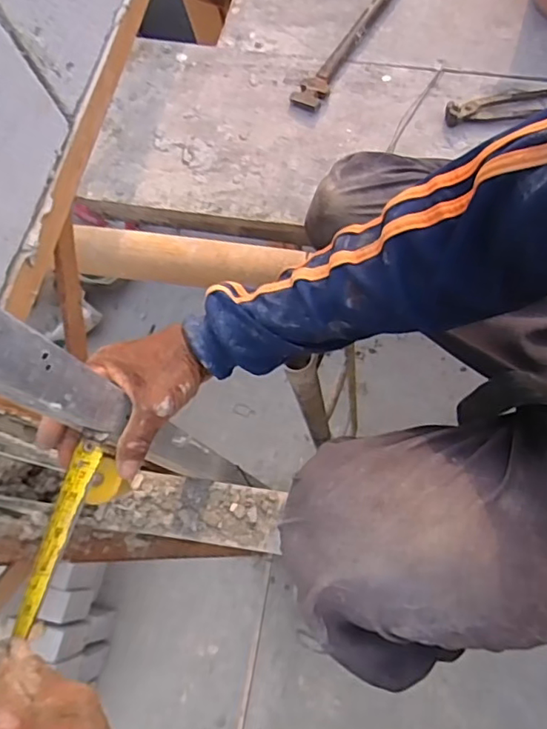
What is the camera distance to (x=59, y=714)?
0.381 meters

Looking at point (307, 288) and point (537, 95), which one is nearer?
point (307, 288)

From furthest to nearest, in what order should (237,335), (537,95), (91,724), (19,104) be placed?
(537,95), (19,104), (237,335), (91,724)

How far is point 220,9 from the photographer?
1.033 meters

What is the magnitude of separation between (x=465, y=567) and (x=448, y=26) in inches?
33.79

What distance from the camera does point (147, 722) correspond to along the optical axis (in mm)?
2517

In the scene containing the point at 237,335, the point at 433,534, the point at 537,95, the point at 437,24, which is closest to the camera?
the point at 433,534

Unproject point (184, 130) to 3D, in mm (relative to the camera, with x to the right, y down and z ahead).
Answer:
(-131, -352, 829)

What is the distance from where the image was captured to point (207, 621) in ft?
8.725

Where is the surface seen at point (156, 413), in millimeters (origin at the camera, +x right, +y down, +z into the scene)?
(-88, 35, 457)

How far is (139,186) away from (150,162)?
0.042 metres

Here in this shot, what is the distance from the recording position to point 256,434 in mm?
2813

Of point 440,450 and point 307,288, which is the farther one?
point 307,288

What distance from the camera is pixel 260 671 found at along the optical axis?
100.29 inches

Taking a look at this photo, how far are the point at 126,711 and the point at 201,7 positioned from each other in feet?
8.550

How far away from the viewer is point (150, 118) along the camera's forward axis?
844 millimetres

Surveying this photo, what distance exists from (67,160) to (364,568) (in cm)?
51.7

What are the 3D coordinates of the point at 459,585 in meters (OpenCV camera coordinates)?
(0.115, 0.134, 0.349)

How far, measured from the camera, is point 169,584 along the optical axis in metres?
2.683

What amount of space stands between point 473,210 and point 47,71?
1.498ft

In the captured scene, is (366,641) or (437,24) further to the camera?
(437,24)

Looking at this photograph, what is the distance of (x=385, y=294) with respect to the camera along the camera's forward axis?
16.25 inches

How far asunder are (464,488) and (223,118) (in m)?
0.677
